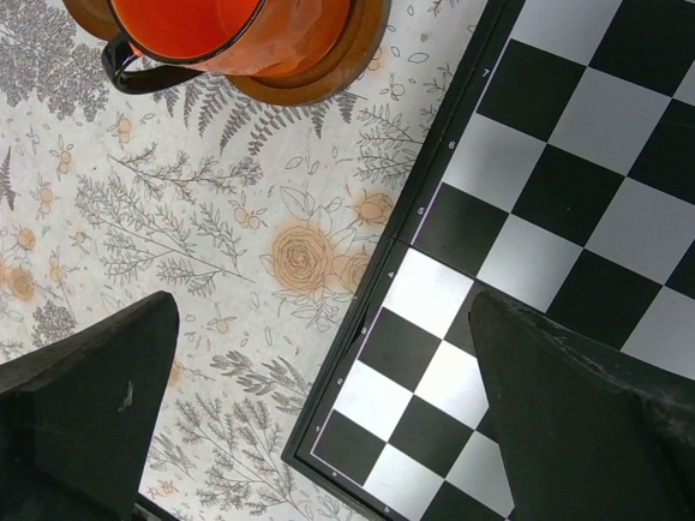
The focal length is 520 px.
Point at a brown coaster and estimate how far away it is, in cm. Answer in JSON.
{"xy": [309, 88], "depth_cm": 28.1}
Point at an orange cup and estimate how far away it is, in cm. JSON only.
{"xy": [231, 10], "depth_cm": 28.8}
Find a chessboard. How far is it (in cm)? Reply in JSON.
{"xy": [616, 193], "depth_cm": 22.5}
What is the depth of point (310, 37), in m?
0.24
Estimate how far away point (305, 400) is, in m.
0.33
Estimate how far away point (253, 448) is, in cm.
35.1
